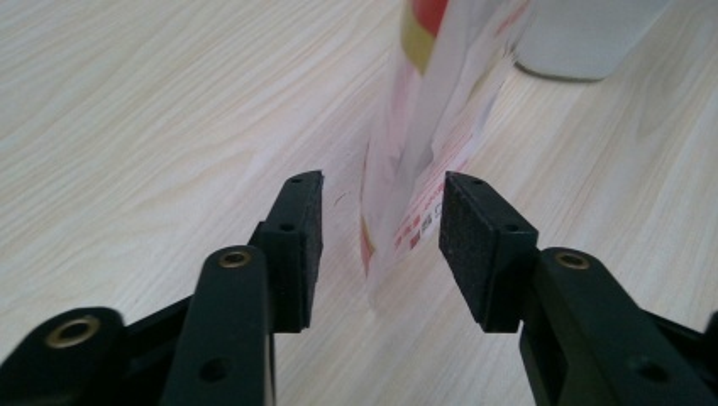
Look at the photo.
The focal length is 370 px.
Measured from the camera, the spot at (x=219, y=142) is 213 mm away.
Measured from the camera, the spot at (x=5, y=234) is 182 mm away.
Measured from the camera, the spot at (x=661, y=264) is 186 mm away.
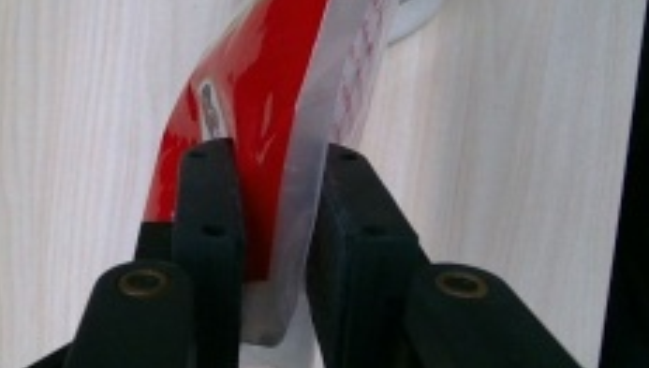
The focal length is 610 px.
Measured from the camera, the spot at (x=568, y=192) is 341 mm away.
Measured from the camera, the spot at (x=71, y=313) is 366 mm away.
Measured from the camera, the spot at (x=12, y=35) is 380 mm away.
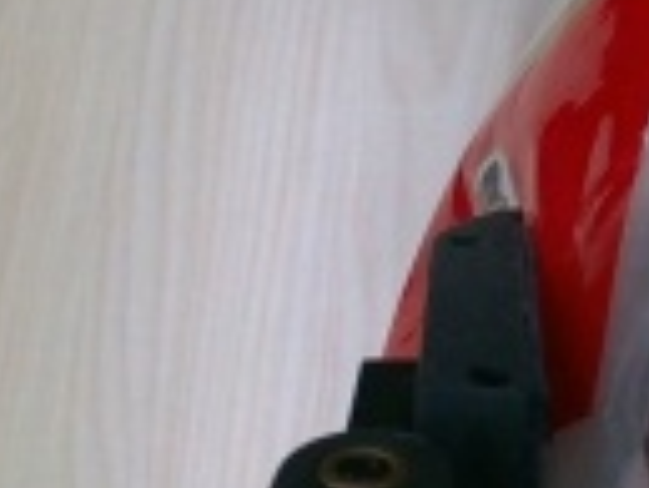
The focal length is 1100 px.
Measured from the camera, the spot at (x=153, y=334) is 428 mm away.
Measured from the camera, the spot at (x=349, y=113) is 414 mm away.
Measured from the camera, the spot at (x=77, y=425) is 433 mm away.
